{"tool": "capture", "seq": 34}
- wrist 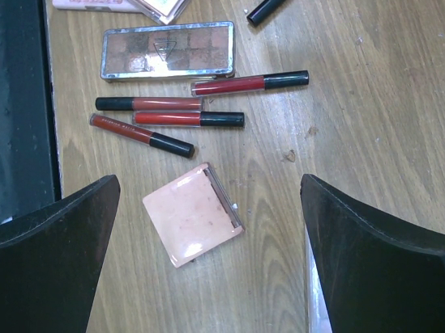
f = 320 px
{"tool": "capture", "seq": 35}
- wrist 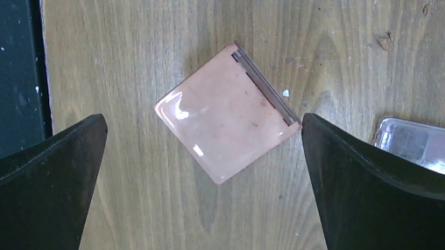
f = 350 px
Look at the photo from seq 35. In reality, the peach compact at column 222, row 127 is 6.6 cm wide.
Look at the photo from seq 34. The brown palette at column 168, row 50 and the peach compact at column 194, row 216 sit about 15.5 cm from each other.
